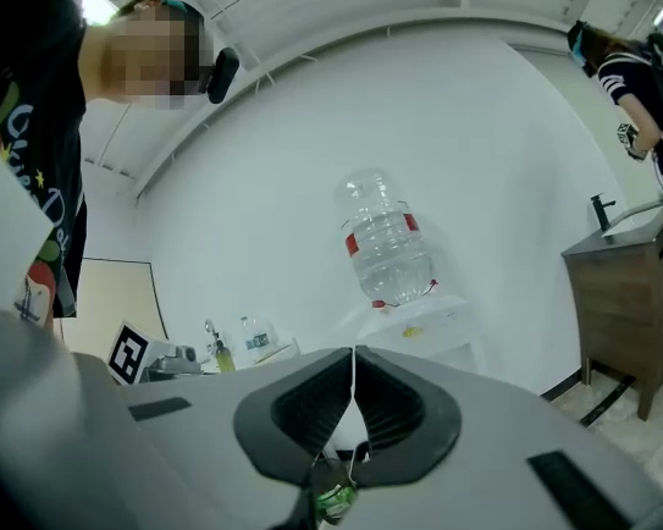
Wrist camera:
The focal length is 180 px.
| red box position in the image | no red box in this image |
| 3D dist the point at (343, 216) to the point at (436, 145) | 26.0 inches |
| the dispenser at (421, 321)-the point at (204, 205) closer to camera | the dispenser at (421, 321) |
